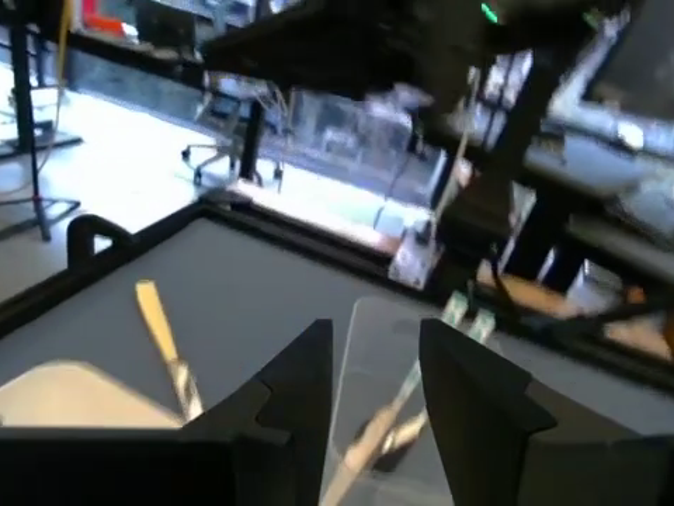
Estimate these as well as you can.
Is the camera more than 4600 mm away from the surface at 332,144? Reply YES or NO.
NO
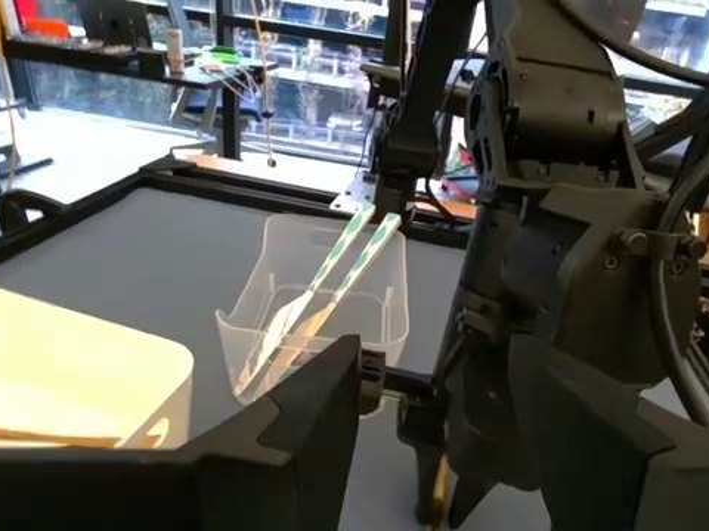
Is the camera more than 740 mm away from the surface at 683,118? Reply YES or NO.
NO
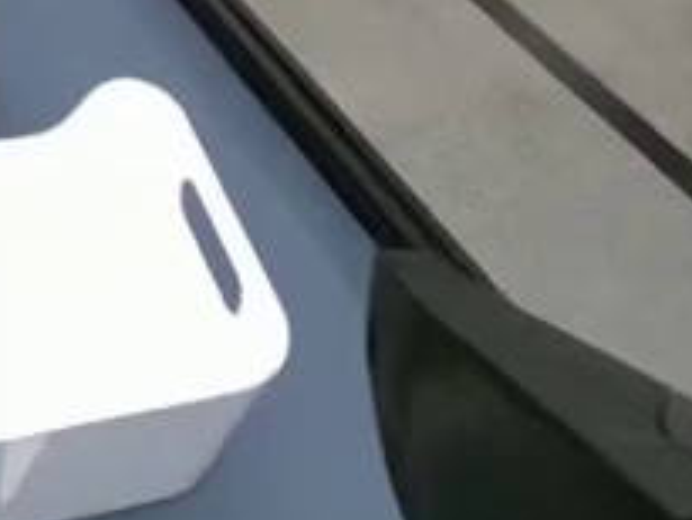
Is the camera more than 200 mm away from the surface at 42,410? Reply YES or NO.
YES
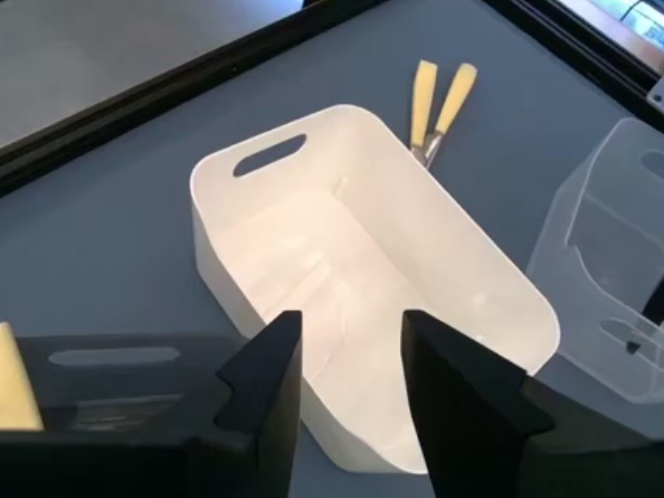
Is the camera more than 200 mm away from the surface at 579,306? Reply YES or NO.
YES
